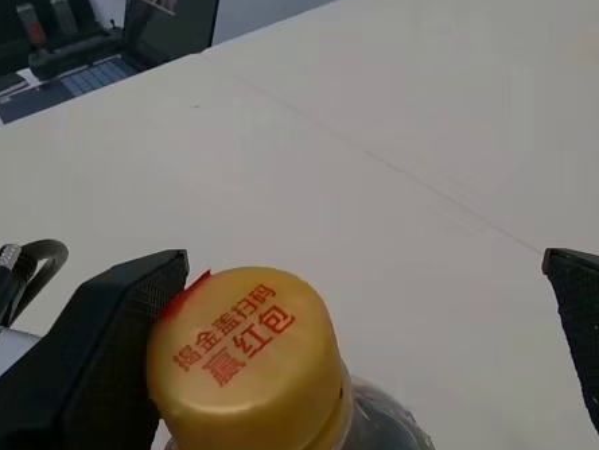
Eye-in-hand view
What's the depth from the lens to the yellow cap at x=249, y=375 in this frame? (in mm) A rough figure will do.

approx. 72mm

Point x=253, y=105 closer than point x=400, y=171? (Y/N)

N

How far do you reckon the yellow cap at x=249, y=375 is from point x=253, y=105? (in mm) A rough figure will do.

approx. 446mm

